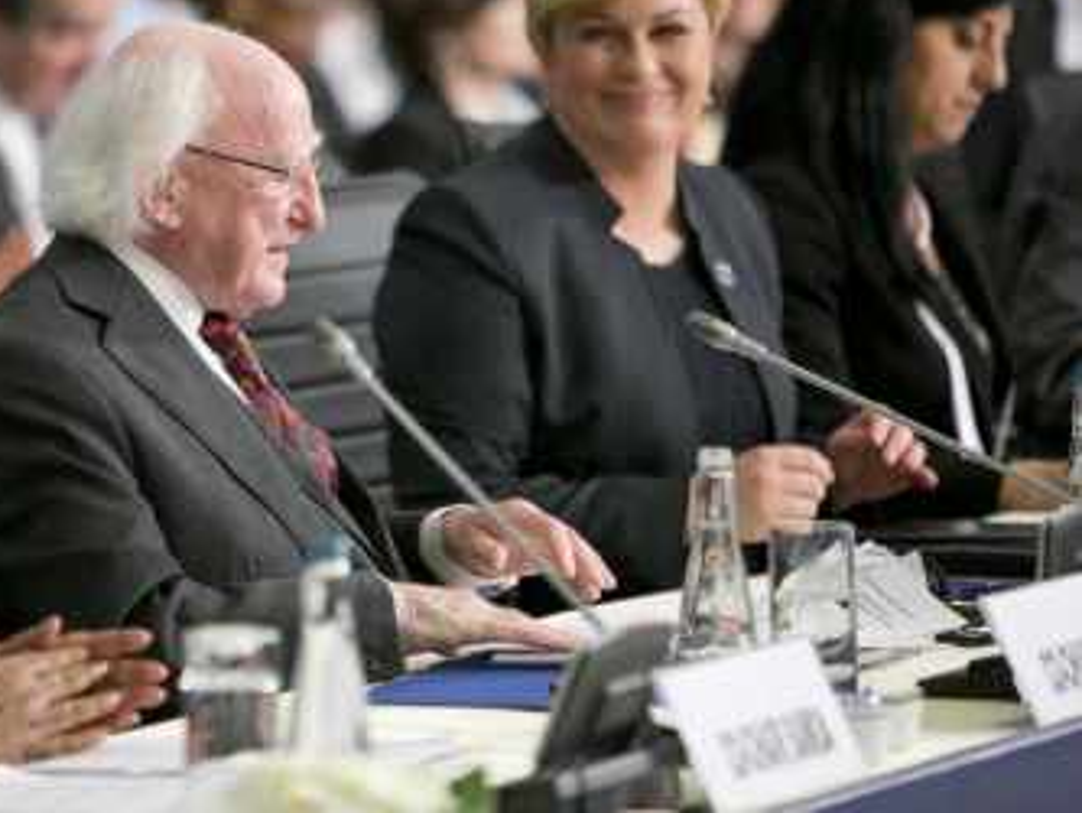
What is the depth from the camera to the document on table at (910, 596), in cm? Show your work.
Edges: (857, 620), (965, 620)
True span across the view ≈ 11.2 cm
Apparent span = 965 - 857 = 108 px
Focal length ≈ 7120 px
Distance from the camera = focal length × true span / apparent span = 7120 × 11.2 / 108 = 738.4 cm
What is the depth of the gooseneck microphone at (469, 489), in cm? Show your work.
Edges: (317, 321), (608, 630)
True span across the view ≈ 36.4 cm
Apparent span = √((608 - 317)² + (630 - 321)²) = 424 px
Distance from the camera = focal length × true span / apparent span = 7120 × 36.4 / 424 = 611.2 cm
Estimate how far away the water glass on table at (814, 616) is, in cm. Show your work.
Edges: (836, 521), (839, 692)
True span across the view ≈ 15.6 cm
Apparent span = √((839 - 836)² + (692 - 521)²) = 171 px
Distance from the camera = focal length × true span / apparent span = 7120 × 15.6 / 171 = 649.5 cm
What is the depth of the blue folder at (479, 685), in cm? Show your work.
Edges: (374, 688), (553, 694)
True span across the view ≈ 17.7 cm
Apparent span = √((553 - 374)² + (694 - 688)²) = 179 px
Distance from the camera = focal length × true span / apparent span = 7120 × 17.7 / 179 = 704.0 cm
